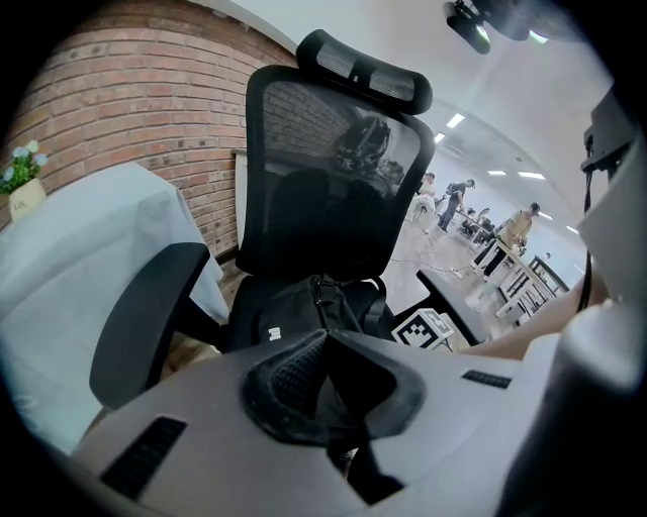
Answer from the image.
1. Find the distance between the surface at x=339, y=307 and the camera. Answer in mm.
Somewhere near 362 mm.
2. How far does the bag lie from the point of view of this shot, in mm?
Approximately 323 mm.
